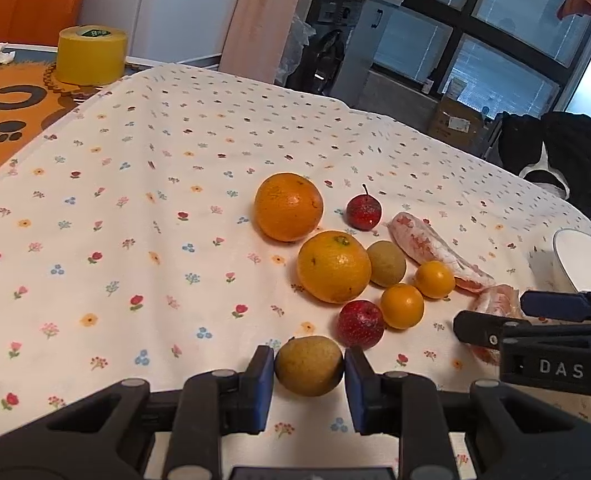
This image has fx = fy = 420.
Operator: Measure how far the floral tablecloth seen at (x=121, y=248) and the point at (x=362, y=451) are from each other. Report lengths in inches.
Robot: 5.9 inches.
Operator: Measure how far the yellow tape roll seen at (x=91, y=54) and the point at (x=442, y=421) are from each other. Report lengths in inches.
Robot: 16.9 inches.
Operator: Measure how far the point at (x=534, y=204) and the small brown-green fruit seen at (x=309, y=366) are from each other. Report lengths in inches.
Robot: 18.4 inches.
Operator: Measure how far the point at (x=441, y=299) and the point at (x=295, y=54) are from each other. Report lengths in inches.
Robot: 54.6 inches.
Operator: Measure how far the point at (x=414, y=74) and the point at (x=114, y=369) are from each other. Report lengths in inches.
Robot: 114.2 inches.
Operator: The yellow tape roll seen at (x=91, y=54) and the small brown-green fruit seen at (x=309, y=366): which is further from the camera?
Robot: The yellow tape roll.
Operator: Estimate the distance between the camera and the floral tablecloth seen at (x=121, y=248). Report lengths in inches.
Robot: 7.8 inches.
